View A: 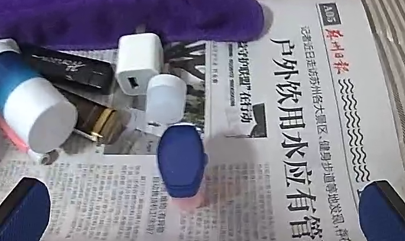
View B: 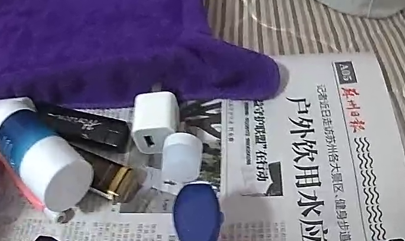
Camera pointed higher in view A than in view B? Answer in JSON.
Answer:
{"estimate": "no"}
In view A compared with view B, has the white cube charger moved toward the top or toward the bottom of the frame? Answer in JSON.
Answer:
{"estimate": "toward the top"}
